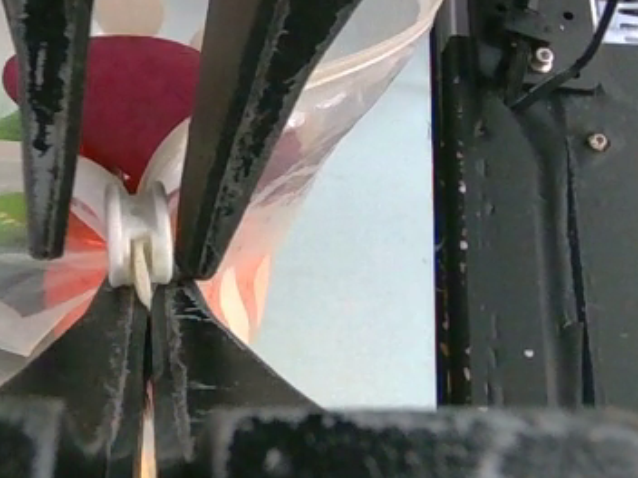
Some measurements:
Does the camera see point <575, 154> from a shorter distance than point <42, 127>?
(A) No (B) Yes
(A) No
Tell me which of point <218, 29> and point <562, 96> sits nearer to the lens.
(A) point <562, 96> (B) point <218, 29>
(B) point <218, 29>
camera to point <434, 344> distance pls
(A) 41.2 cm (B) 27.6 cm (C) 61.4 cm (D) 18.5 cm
(A) 41.2 cm
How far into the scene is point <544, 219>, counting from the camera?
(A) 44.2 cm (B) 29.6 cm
(A) 44.2 cm
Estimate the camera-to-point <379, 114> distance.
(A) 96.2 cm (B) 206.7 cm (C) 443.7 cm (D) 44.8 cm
(D) 44.8 cm
